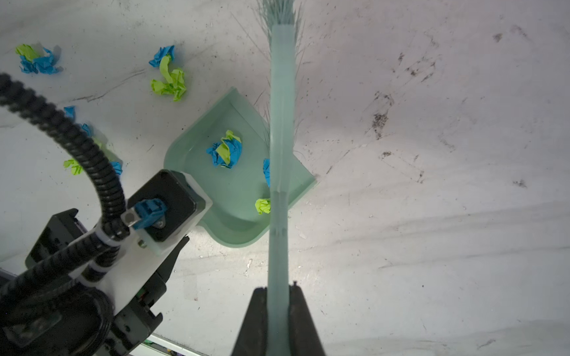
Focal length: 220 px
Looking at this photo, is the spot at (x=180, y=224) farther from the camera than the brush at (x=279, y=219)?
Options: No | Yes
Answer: Yes
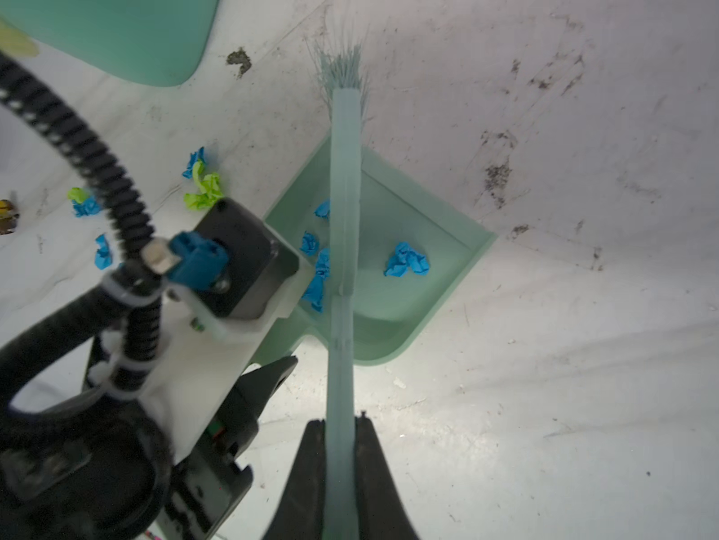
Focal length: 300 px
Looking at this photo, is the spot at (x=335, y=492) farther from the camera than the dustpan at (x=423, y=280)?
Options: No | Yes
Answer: No
